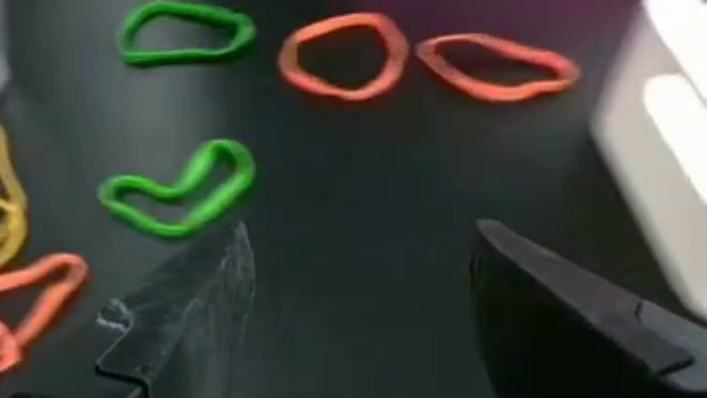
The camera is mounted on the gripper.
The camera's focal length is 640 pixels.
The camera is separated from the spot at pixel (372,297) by 27.2 cm.
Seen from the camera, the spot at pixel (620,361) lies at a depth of 6.9 cm.
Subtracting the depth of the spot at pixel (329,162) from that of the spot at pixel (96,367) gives -24.3 cm.
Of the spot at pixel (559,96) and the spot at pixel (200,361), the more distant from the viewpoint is the spot at pixel (559,96).
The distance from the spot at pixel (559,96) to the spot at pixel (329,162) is 12.8 cm.
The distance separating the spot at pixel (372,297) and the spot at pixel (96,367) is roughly 21.6 cm.
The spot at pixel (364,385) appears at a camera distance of 25.4 cm.
